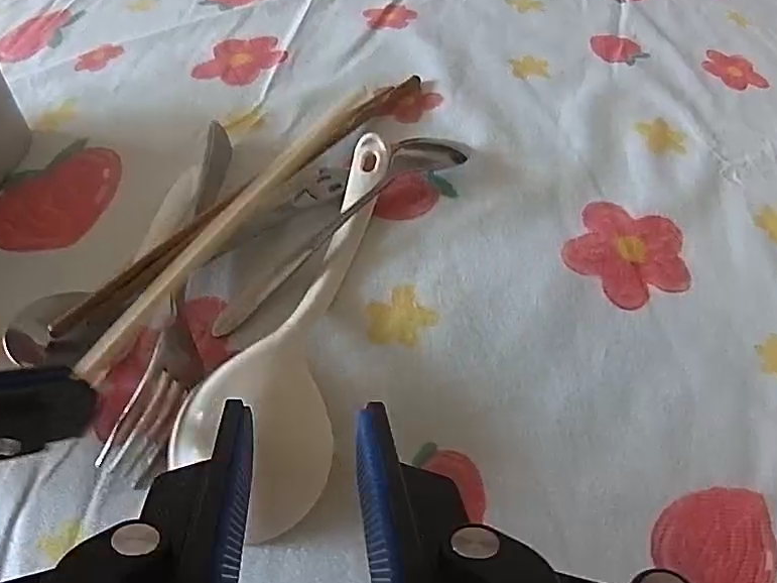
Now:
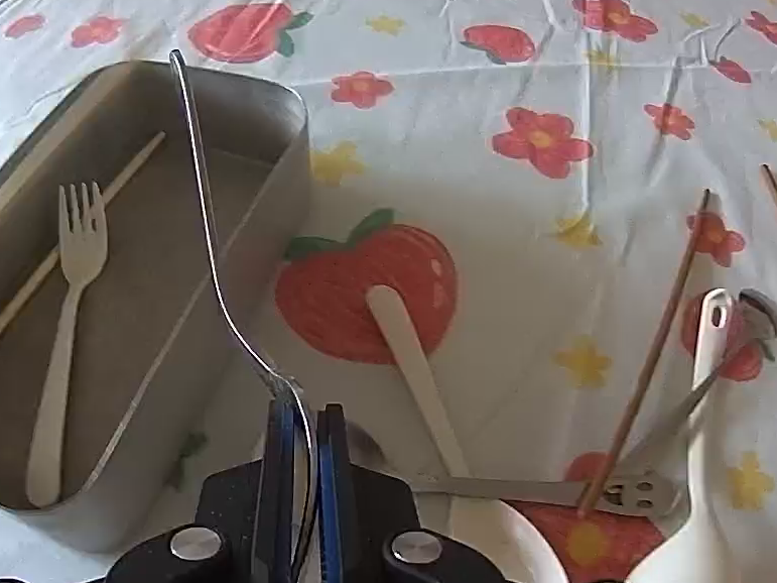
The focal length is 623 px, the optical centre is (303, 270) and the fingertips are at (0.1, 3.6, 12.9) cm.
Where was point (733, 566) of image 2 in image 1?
[338, 401]
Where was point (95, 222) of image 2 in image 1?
out of view
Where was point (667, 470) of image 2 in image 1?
[282, 309]
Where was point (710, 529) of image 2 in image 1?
[280, 357]
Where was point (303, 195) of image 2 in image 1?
[19, 143]
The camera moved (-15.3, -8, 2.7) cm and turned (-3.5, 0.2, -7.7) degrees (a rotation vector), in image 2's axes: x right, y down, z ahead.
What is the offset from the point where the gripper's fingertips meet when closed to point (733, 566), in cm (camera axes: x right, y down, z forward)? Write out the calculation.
Same point in image 1: (338, 401)
Lens distortion: too large to triangulate
Depth by eye ~ 16.4 cm
Right of the camera ~ 15.3 cm
Down from the camera ~ 10.6 cm
From the fingertips = (right, down, depth) - fingertips = (15.3, 10.6, 16.4) - (0.1, 3.6, 12.9) = (15.2, 7.0, 3.5) cm
Is that point where the fingertips would close? no
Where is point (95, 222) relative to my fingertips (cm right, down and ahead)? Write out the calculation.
Same point in image 1: out of view, so can't triangulate
Depth by eye ~ 28.2 cm
Right of the camera ~ -9.9 cm
Down from the camera ~ -2.3 cm
From the fingertips = (right, down, depth) - fingertips = (-9.9, -2.3, 28.2) - (0.1, 3.6, 12.9) = (-10.0, -5.9, 15.3) cm
Is that point where the fingertips would close? no
